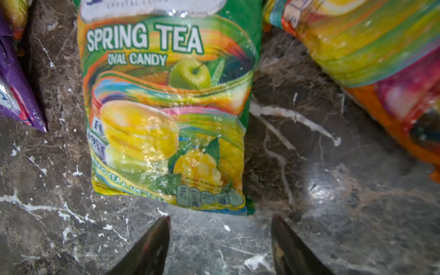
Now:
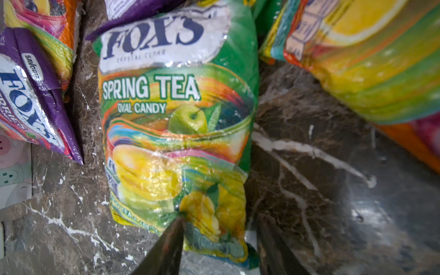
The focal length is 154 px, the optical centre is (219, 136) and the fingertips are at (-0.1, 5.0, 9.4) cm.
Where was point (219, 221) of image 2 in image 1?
[221, 172]
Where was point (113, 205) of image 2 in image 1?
[97, 172]
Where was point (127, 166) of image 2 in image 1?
[119, 124]
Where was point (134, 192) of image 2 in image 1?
[126, 153]
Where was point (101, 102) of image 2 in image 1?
[82, 55]
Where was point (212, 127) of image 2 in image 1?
[215, 81]
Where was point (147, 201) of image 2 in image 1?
[140, 162]
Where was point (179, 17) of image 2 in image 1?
out of view
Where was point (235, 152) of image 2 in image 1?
[237, 105]
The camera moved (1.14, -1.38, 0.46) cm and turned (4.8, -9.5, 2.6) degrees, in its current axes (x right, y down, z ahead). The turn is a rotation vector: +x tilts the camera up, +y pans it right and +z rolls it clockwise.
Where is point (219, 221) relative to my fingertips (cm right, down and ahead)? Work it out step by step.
Match in image 1: (221, 172)
Lens distortion: small, but non-square pixels can throw off triangulation
Estimated depth ≈ 8.1 cm
Right of the camera ≈ 0.0 cm
Down from the camera ≈ 4.2 cm
From the fingertips = (right, down, depth) - fingertips = (0.0, 4.2, 8.1) - (-0.1, 5.0, 9.4) = (0.1, -0.8, -1.3) cm
Between the fingers? maybe
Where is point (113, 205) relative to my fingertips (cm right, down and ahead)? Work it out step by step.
Match in image 1: (97, 172)
Lens distortion: small, but non-square pixels can throw off triangulation
Estimated depth ≈ 10.9 cm
Right of the camera ≈ -7.6 cm
Down from the camera ≈ 4.6 cm
From the fingertips = (right, down, depth) - fingertips = (-7.6, 4.6, 10.9) - (-0.1, 5.0, 9.4) = (-7.5, -0.4, 1.5) cm
Between the fingers? no
